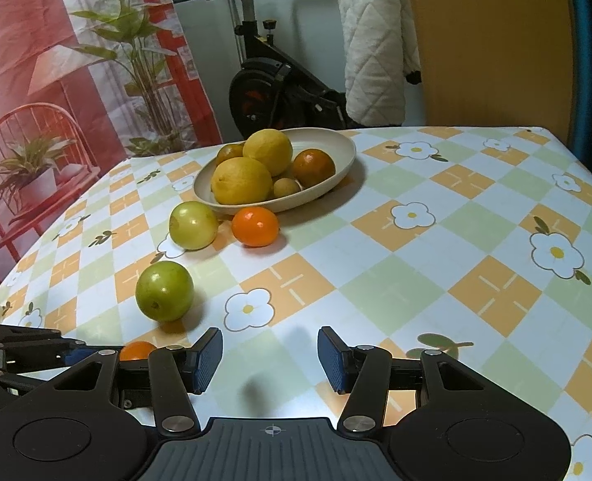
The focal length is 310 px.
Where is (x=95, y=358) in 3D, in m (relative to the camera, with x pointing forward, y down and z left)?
(0.075, 0.035, 0.061)

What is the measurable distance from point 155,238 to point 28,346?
211 millimetres

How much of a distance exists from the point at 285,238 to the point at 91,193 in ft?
1.63

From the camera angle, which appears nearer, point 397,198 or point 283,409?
point 283,409

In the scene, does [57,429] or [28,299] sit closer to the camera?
[57,429]

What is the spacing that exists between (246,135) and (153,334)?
1406 millimetres

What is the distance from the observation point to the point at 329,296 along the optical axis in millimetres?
216

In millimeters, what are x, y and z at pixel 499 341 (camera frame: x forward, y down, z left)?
(154, 60, -129)

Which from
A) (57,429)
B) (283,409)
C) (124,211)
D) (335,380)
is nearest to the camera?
(57,429)

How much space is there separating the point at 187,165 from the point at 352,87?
509 mm

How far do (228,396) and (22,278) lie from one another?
43.4 centimetres

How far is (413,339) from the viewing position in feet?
0.57

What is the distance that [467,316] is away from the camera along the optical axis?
0.573 feet

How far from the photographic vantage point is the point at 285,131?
1.392ft

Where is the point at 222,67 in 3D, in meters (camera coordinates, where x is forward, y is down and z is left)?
(1.412, -0.924, 0.369)

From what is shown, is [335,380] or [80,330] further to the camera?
[80,330]

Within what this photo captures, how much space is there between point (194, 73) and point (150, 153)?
1.185ft

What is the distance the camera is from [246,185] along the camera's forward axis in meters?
0.28

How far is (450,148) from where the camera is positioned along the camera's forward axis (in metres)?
0.35

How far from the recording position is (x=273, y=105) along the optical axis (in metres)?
1.22

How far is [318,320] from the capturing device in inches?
7.95

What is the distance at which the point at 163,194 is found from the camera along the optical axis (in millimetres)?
420

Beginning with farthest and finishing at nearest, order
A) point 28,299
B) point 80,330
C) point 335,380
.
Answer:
point 28,299
point 80,330
point 335,380
